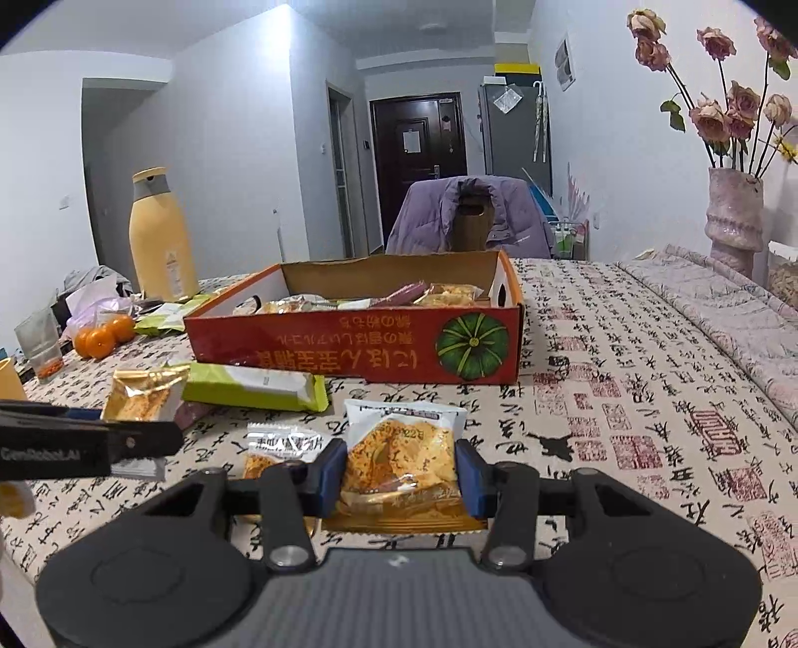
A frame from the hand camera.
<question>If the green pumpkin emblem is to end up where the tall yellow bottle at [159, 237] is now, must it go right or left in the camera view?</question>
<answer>left</answer>
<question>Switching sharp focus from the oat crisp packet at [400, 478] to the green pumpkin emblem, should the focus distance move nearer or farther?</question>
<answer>farther</answer>
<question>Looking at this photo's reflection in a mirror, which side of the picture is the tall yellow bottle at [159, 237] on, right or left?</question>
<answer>right</answer>
